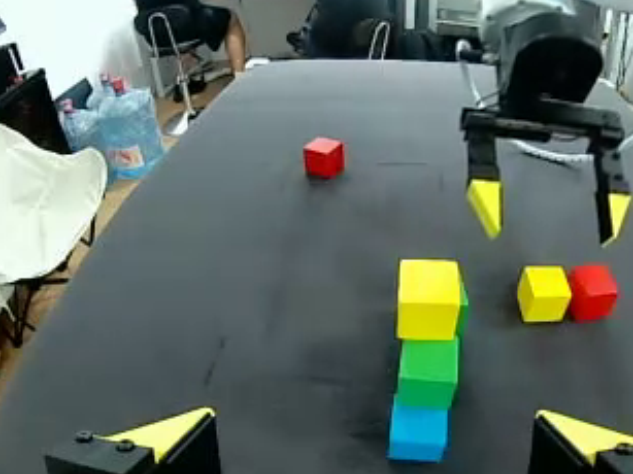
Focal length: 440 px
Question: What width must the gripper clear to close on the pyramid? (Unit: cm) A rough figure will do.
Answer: That'd be about 3 cm.

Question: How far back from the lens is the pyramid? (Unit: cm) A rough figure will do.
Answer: Roughly 22 cm.

